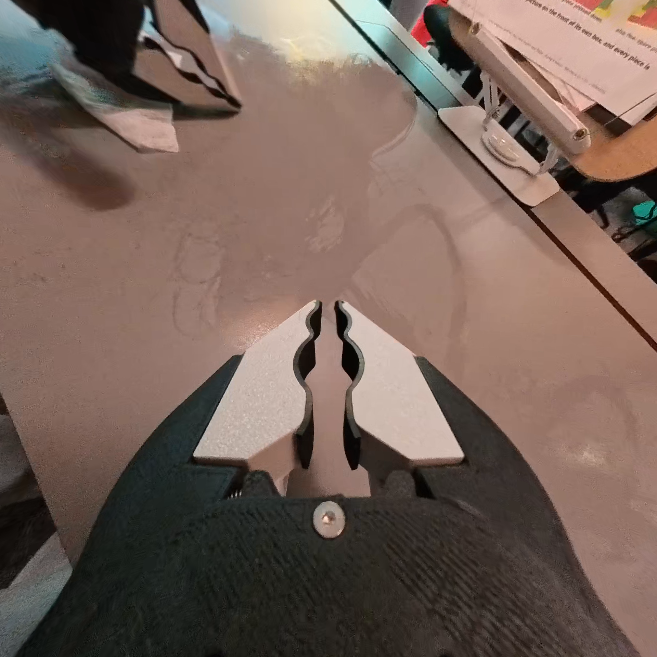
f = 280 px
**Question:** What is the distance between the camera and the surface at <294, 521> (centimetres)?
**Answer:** That's 4.9 centimeters.

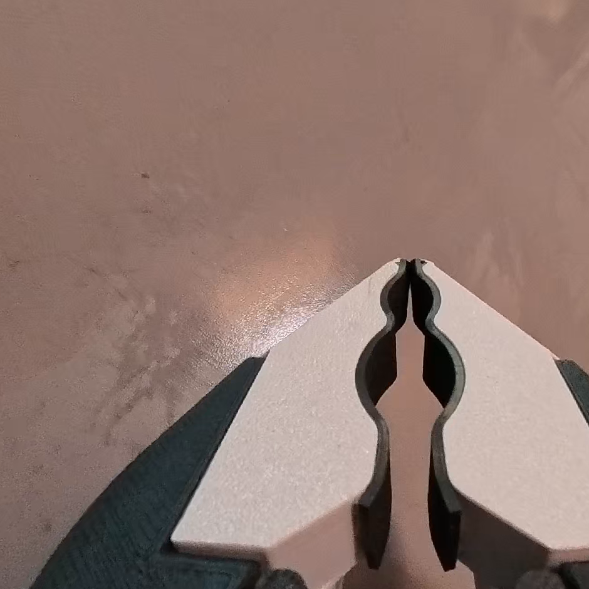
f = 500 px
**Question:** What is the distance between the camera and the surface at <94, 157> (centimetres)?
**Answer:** That's 19.7 centimeters.

